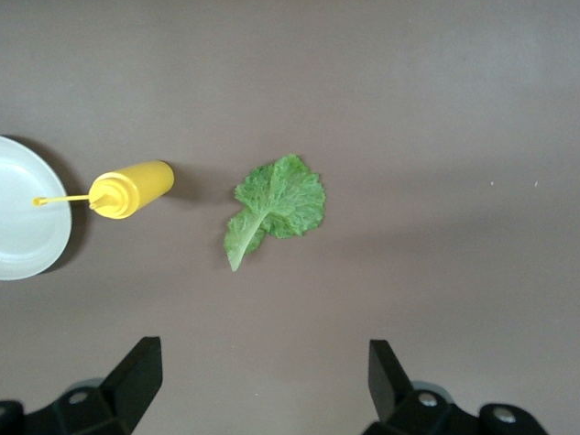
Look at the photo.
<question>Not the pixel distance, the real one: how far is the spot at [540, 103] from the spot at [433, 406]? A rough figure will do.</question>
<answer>53 centimetres</answer>
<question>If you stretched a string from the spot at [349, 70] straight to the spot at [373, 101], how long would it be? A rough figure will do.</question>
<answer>My estimate is 5 centimetres.</answer>
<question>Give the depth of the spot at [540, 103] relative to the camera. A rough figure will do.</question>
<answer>It's 48 centimetres away.</answer>
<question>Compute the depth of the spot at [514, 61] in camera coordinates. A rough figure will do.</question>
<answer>It's 46 centimetres away.</answer>
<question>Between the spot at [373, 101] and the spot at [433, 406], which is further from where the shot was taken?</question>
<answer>The more distant is the spot at [373, 101].</answer>
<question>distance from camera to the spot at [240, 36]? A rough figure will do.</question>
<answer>Roughly 45 centimetres from the viewpoint.</answer>
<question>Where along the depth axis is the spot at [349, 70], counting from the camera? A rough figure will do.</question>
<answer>It's about 46 centimetres away.</answer>
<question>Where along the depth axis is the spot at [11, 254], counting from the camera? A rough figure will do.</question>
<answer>Looks like 50 centimetres.</answer>
